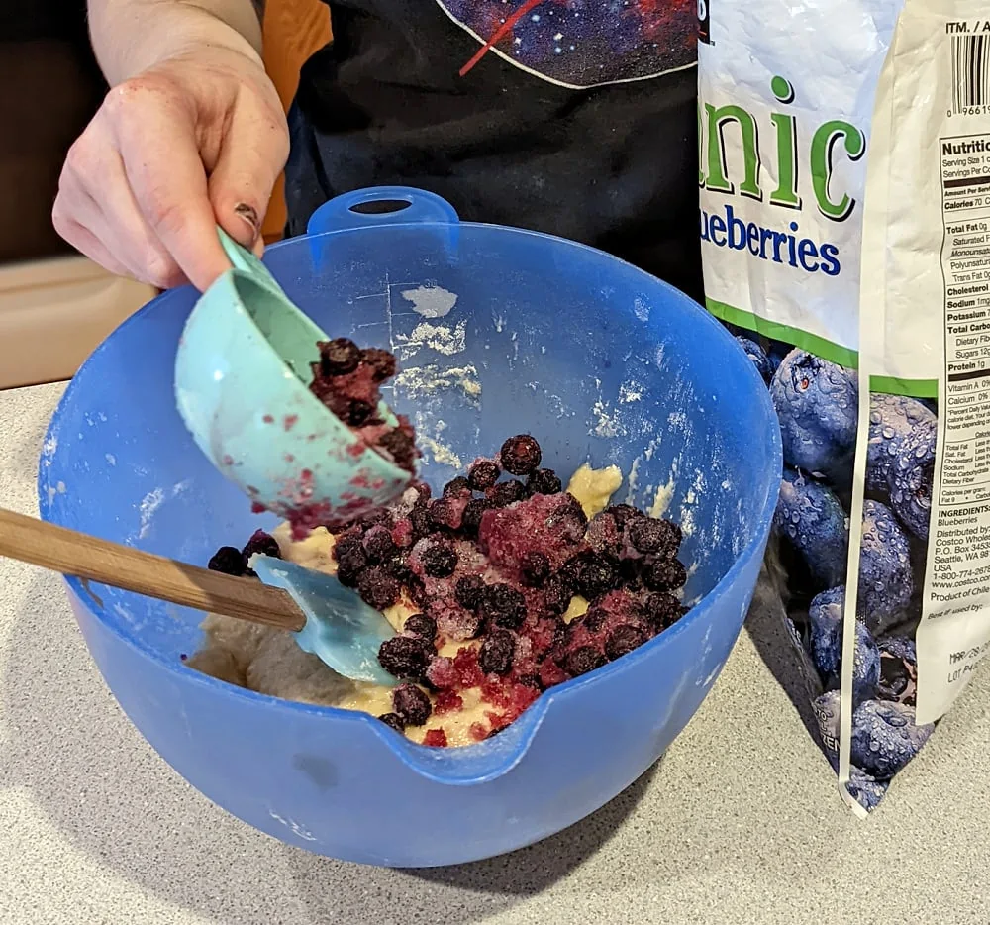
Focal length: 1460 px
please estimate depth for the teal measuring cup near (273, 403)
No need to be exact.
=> 0.43 m.
